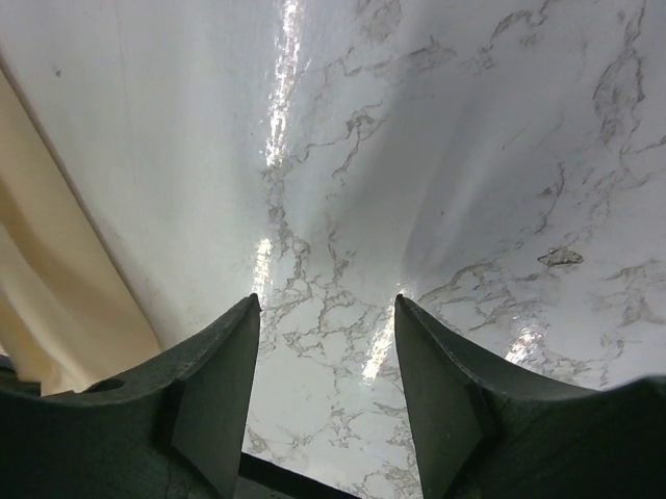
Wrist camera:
**Q: how far are the fingertips from the pale yellow-cream cloth t-shirt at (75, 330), in cm?**
13.7 centimetres

